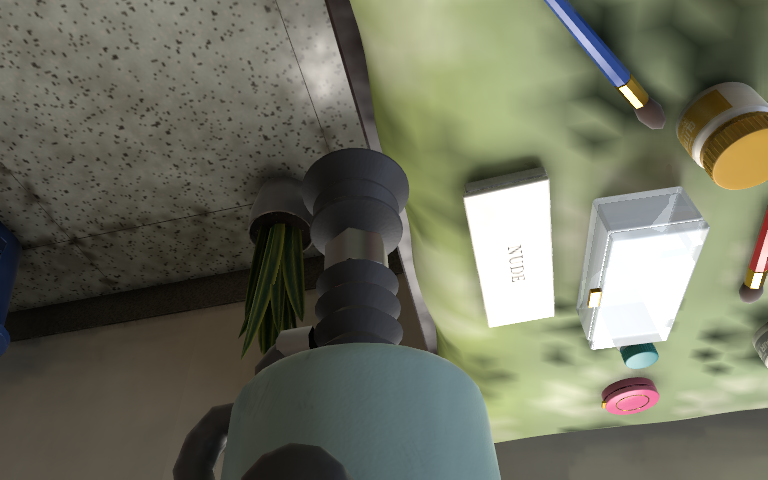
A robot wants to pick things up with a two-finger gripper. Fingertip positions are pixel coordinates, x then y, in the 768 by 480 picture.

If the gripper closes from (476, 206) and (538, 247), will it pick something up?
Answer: No

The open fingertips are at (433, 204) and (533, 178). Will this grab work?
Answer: No

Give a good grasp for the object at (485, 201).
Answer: [[466, 261], [557, 243]]

